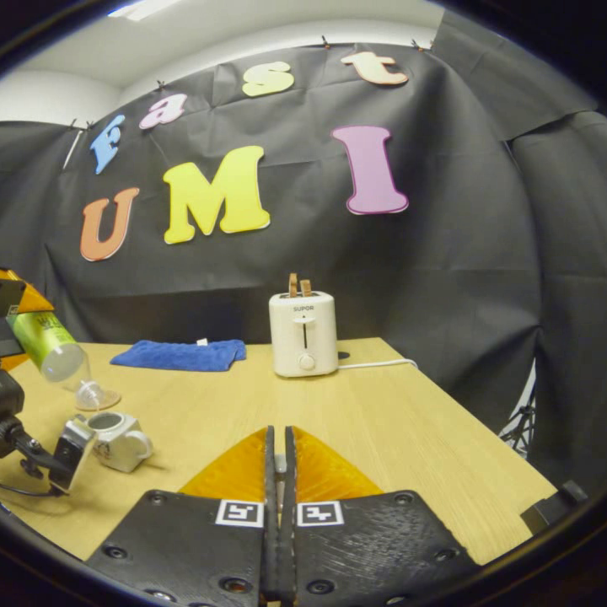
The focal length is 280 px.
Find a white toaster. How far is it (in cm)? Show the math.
Position in the image: (302, 314)
Edge pixels: (271, 336), (335, 331)
Size in pixels = sqrt((335 - 271)^2 + (336 - 331)^2) = 64 px
Physical size ≈ 12.2 cm
Depth = focal length * physical size / size in pixels = 280 * 12.2 / 64 = 53.4 cm
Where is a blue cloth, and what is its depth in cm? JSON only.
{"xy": [178, 357], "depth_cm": 67.2}
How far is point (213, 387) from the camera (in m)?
0.506
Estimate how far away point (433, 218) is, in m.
0.612
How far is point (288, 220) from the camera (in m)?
0.713
